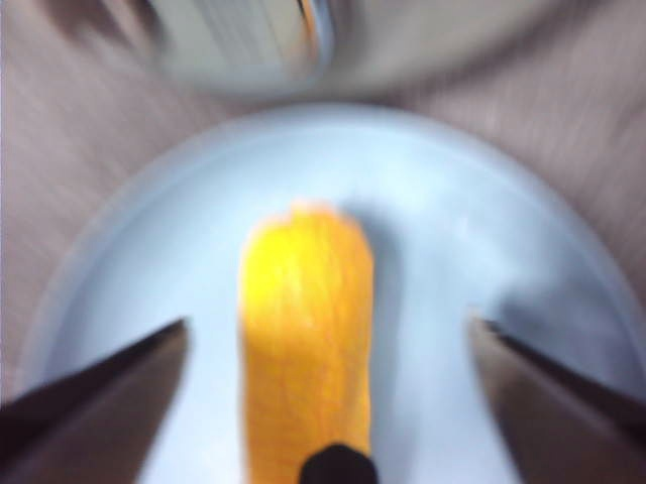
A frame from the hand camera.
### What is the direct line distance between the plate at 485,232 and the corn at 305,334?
roughly 0.071 meters

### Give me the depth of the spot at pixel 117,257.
roughly 0.171 meters

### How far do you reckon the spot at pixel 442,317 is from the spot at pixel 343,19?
roughly 0.097 meters

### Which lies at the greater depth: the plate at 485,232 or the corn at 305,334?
the plate

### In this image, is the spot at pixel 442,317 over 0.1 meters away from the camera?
yes

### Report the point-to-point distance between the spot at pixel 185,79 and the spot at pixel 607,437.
roughly 0.151 meters

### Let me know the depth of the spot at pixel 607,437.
roughly 0.057 meters

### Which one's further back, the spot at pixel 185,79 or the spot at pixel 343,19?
the spot at pixel 185,79

